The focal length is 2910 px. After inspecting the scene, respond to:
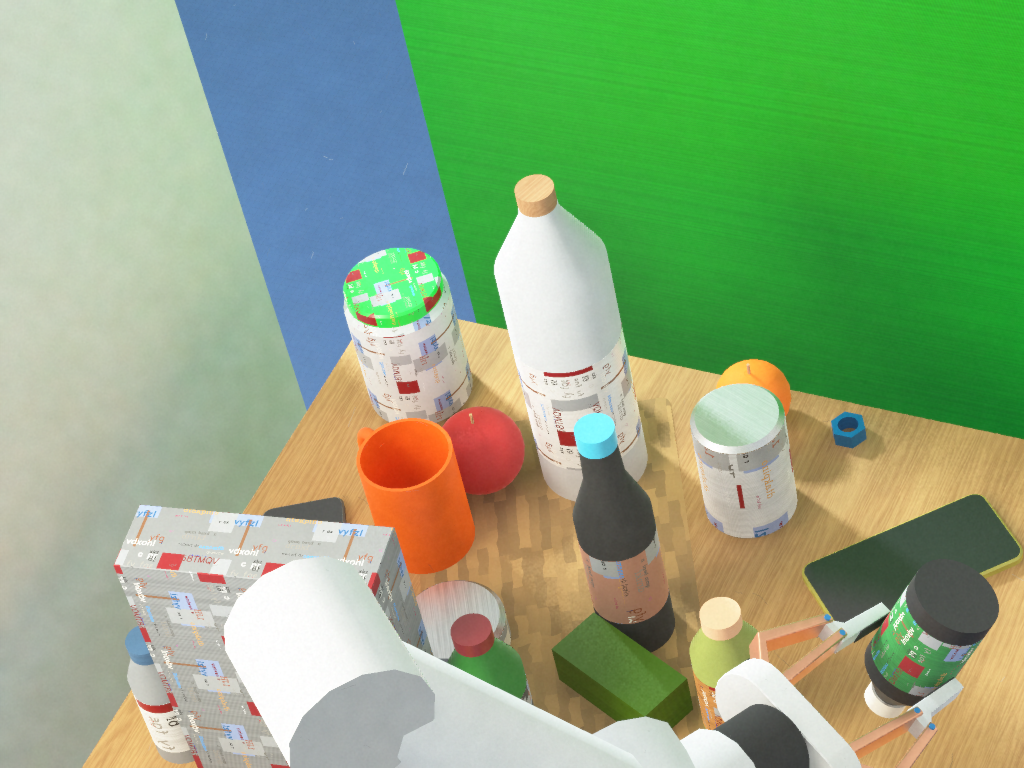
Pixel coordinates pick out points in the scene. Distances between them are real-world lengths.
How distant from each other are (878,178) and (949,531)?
1.066 feet

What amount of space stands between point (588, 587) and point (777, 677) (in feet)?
1.260

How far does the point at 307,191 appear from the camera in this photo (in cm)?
388.7

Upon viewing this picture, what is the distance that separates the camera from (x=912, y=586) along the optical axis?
1.992m

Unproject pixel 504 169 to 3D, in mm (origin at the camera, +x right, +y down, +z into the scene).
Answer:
(-7, -193, 2623)

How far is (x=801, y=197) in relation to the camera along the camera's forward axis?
2.484 metres

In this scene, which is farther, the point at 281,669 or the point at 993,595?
the point at 993,595

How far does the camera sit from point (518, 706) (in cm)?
180.4

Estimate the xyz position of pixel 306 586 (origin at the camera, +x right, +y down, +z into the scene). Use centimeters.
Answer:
(-12.4, 12.2, 176.0)

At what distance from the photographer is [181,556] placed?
80.88 inches

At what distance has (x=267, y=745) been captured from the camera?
2.186 meters

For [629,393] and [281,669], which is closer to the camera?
[281,669]

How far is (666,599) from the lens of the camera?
223.7 centimetres

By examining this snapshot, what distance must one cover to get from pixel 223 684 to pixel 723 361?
2.386 ft

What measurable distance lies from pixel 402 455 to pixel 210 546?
329 millimetres

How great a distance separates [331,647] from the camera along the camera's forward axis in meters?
1.724

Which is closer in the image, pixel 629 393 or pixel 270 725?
pixel 270 725

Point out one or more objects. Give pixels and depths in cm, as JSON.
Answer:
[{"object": "can", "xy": [744, 460], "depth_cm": 224.6}, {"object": "mug", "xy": [417, 491], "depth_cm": 227.9}]
